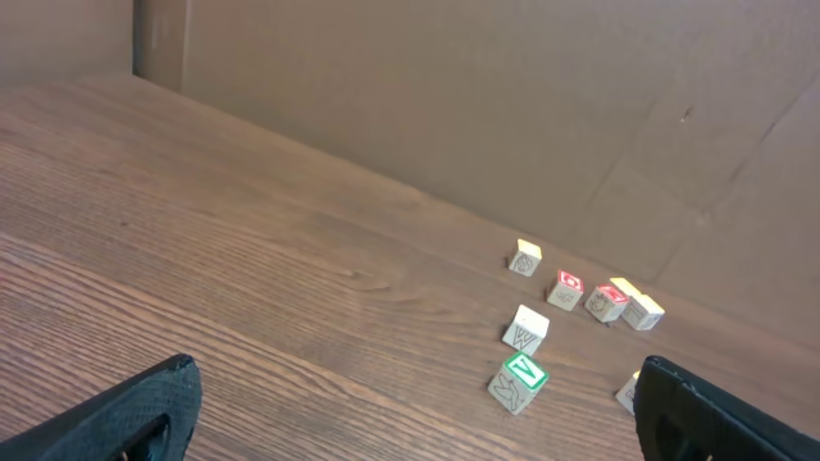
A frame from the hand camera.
Prompt: Determine the physical width of the block at pixel (519, 379). Give it in cm. Roughly is fine.
Response: 4 cm

Prompt: Compute the depth of the block at pixel (519, 379) in camera coordinates.
(A) 105 cm
(B) 70 cm
(C) 31 cm
(D) 47 cm
Response: C

